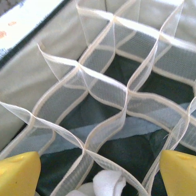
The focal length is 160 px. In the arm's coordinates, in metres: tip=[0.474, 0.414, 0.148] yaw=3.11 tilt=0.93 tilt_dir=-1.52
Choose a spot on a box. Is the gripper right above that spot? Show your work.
Box: pixel (15, 90)
Going straight down, the gripper lands at: (109, 171)
Offset right in the picture ≈ -0.111 m
Offset up in the picture ≈ 0.091 m
Picture right, in the arm's axes = (cos(yaw), sin(yaw)) = (cos(3.11), sin(3.11)) = (-1.000, 0.032)
Picture up, in the arm's axes = (-sin(yaw), cos(yaw)) = (-0.032, -1.000)
Move = offset right × picture right + offset up × picture up = -0.111 × (-1.000, 0.032) + 0.091 × (-0.032, -1.000) = (0.108, -0.095) m
New position = tip + move = (0.474, 0.414) + (0.108, -0.095) = (0.582, 0.319) m
Length of the move = √(0.108² + (-0.095)²) = 0.144 m
Lined up (within 0.02 m)? 0.144 ≥ 0.02, so no
